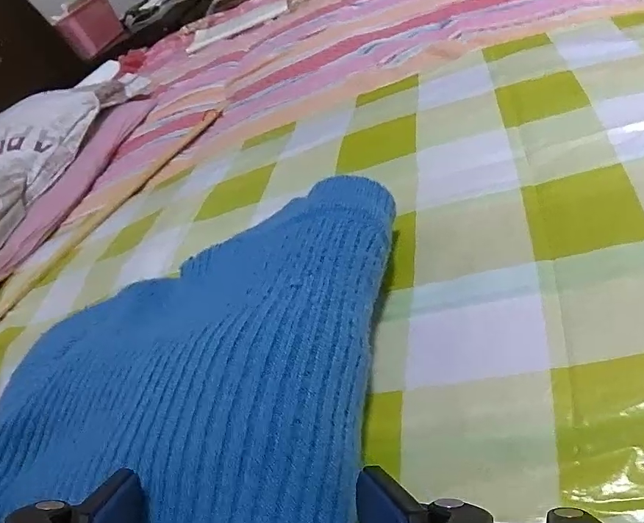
1. Which one is more in the foreground, the surface at column 214, row 40 or the surface at column 162, row 155?
It looks like the surface at column 162, row 155 is nearer.
2. For this image, determine the depth of the surface at column 545, row 322. Roughly is fine.
It's about 198 mm away.
3. How far is the surface at column 414, row 245 from me, looking through this camera? Roughly is fine.
The depth is 267 mm.
4. Q: distance between the surface at column 466, row 123 and the surface at column 545, row 322? Roughly is fine.
About 172 mm.
5. Please give distance of the surface at column 414, row 245 from the surface at column 162, row 439. Roughly is fine.
Roughly 170 mm in a straight line.
